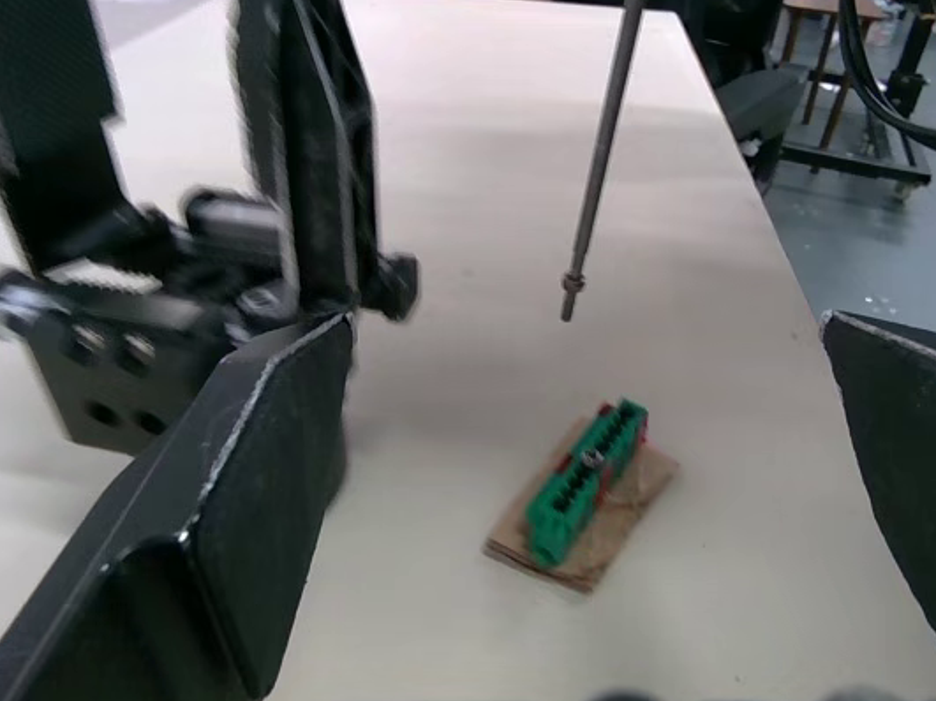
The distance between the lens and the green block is 17.7 cm.
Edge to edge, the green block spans 1.2 cm.
